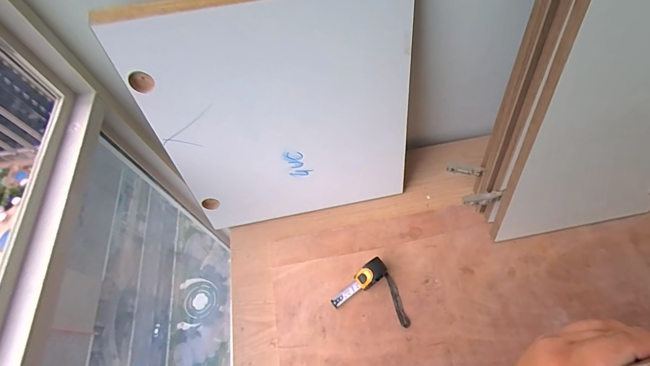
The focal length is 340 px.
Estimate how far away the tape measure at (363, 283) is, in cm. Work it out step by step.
Endpoints: (354, 276), (409, 327)
Real size ≈ 14.1 cm
Size in pixels = √((409 − 354)² + (327 − 276)²) = 75 px
Distance = focal length × real size ÷ size in pixels = 340 × 14.1 ÷ 75 = 63.9 cm
